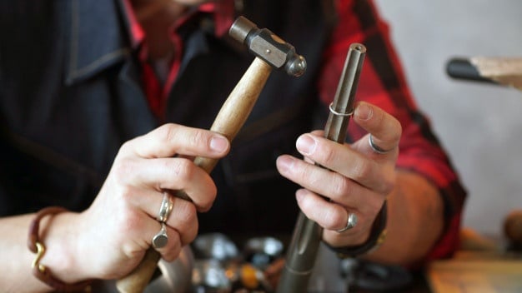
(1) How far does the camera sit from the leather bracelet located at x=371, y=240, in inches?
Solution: ~28.8 in
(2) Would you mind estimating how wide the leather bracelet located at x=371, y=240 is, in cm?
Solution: ~1.0 cm
